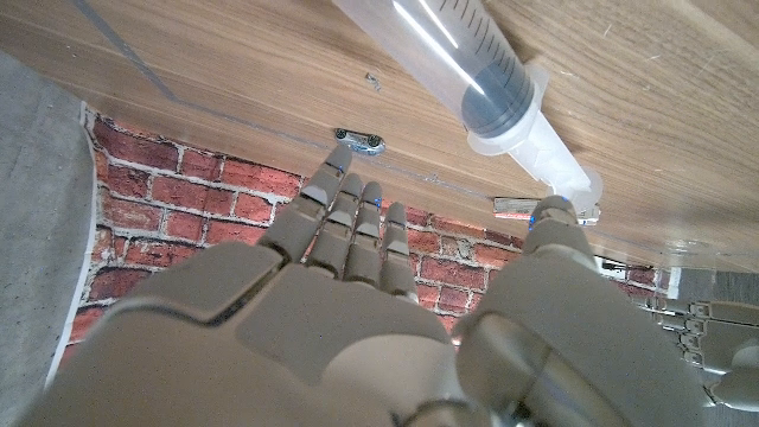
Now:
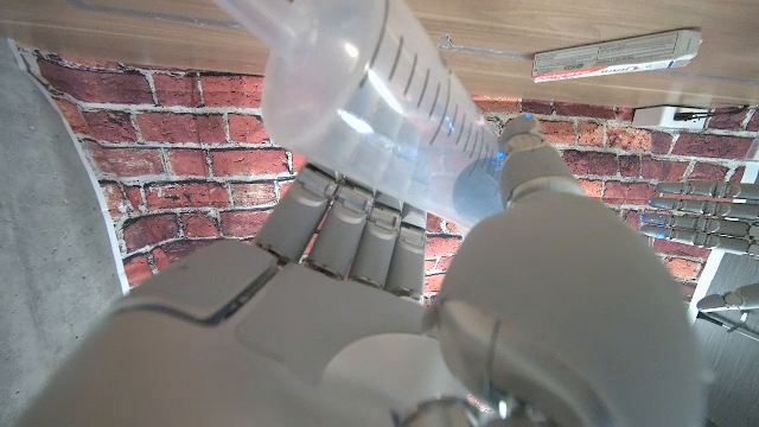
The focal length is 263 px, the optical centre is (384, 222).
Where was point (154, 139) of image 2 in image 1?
[162, 199]
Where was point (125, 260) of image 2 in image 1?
[80, 309]
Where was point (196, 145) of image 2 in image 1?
[198, 212]
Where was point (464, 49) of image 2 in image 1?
[445, 184]
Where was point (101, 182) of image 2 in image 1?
[98, 225]
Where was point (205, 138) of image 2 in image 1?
[210, 208]
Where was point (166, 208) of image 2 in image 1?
[143, 264]
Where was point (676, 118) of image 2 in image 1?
[604, 266]
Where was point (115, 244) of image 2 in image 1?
[79, 290]
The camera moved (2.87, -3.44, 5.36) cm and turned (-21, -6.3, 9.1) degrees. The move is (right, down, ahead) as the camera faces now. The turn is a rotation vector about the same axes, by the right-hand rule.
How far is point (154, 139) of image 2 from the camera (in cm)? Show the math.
Same point in image 1: (162, 199)
Lens distortion: small
Without the rotation = (162, 199) rotated by (21, 6.3, -9.1) degrees = (185, 136)
Parallax in x = 185 - 154 = 31 px
Pixels from centre = 185 - 384 = -199 px
Depth = (focal length × move right - pixels from centre × move ahead) / parallax = (263 × 2.87 - (-199) × 5.36) / 31 = (754.81 - (-1066.64)) / 31 = 1821.45 / 31 = 58.8 cm
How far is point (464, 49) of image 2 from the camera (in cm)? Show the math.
Same point in image 1: (445, 184)
Lens distortion: small, but non-square pixels can throw off triangulation
Depth ≈ 37.0 cm
